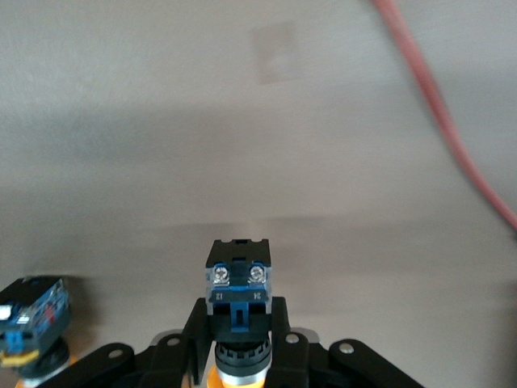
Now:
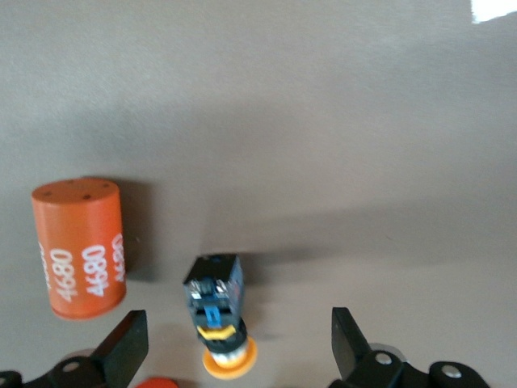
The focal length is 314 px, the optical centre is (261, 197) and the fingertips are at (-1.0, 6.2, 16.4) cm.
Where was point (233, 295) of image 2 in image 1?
[39, 320]
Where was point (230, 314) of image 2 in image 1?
[32, 339]
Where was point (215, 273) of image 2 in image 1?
[20, 297]
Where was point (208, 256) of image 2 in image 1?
[30, 278]
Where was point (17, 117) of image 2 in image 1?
out of view
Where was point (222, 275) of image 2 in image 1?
[28, 299]
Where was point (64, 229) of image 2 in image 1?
out of view
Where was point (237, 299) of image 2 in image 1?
[46, 323]
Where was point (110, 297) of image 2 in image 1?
out of view
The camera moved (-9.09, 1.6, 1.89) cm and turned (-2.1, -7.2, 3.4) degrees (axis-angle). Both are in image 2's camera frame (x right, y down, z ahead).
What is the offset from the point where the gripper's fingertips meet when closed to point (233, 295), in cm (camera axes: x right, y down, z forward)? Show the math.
Match in image 1: (39, 320)
Lens distortion: small
With the camera's turn undone = (39, 320) rotated by (2.1, 7.2, -3.4) degrees = (103, 309)
Parallax in x = 103 - 233 = -130 px
Pixels from centre = 103 - 261 = -158 px
Depth = (focal length * move right - pixels from centre * move ahead) / parallax = (314 * (-9.09) - (-158) * 1.89) / (-130) = (-2854.26 - (-298.62)) / (-130) = -2555.64 / (-130) = 19.7 cm
Right of the camera = (x - centre x) * depth / focal length = (233 - 261) * 19.7 / 314 = -1.8 cm
Down from the camera = (y - centre y) * depth / focal length = (295 - 197) * 19.7 / 314 = 6.1 cm
Offset = (right, down, depth) - fingertips = (-1.8, 6.1, 19.7) - (-1.0, 6.2, 16.4) = (-0.8, -0.1, 3.3) cm
Would closing now pinch that exact spot? no
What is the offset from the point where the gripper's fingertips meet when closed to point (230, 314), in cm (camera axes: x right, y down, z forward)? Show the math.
Match in image 1: (32, 339)
Lens distortion: small
With the camera's turn undone = (32, 339) rotated by (2.1, 7.2, -3.4) degrees = (98, 326)
Parallax in x = 98 - 230 = -132 px
Pixels from centre = 98 - 261 = -163 px
Depth = (focal length * move right - pixels from centre * move ahead) / parallax = (314 * (-9.09) - (-163) * 1.89) / (-132) = (-2854.26 - (-308.07)) / (-132) = -2546.19 / (-132) = 19.3 cm
Right of the camera = (x - centre x) * depth / focal length = (230 - 261) * 19.3 / 314 = -1.9 cm
Down from the camera = (y - centre y) * depth / focal length = (314 - 197) * 19.3 / 314 = 7.2 cm
Offset = (right, down, depth) - fingertips = (-1.9, 7.2, 19.3) - (-1.0, 6.2, 16.4) = (-0.9, 1.0, 2.9) cm
Would closing now pinch that exact spot? no
